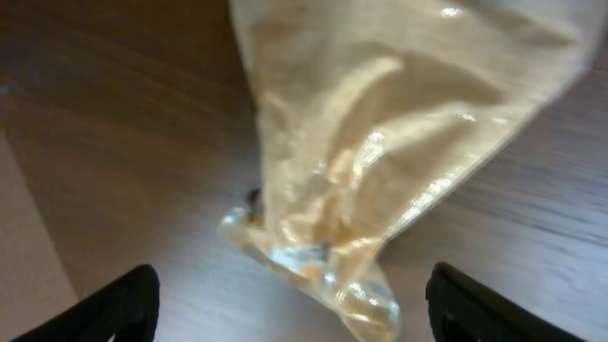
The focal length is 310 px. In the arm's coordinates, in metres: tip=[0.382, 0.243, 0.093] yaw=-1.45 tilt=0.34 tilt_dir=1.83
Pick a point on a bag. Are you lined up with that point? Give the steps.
Bag: pixel (380, 142)
Spot straight below the gripper: (360, 153)
Error right in the image ≈ 0.010 m
Error up in the image ≈ 0.008 m
Image right, in the arm's axes = (cos(yaw), sin(yaw)) = (cos(-1.45), sin(-1.45)) = (0.121, -0.993)
Image up, in the arm's axes = (-sin(yaw), cos(yaw)) = (0.993, 0.121)
Move = error right * image right + error up * image up = 0.010 * (0.121, -0.993) + 0.008 * (0.993, 0.121) = (0.009, -0.009) m
Target = tip + move = (0.382, 0.243) + (0.009, -0.009) = (0.391, 0.234) m
Length of the move = sqrt(0.009^2 + (-0.009)^2) = 0.013 m
Lined up (within 0.02 m)? 0.013 < 0.02, so yes
